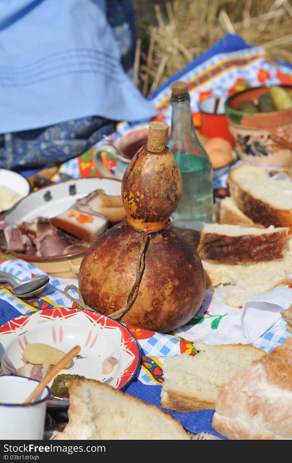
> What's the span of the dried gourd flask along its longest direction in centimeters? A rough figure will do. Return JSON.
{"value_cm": 27}
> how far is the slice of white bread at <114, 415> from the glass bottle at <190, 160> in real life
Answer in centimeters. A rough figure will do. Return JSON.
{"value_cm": 51}
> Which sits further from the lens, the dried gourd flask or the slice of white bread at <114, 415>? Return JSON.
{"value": "dried gourd flask"}
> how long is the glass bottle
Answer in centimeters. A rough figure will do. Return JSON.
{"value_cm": 24}
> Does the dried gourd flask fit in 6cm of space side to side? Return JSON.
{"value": false}
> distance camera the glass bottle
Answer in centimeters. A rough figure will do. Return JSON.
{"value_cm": 113}
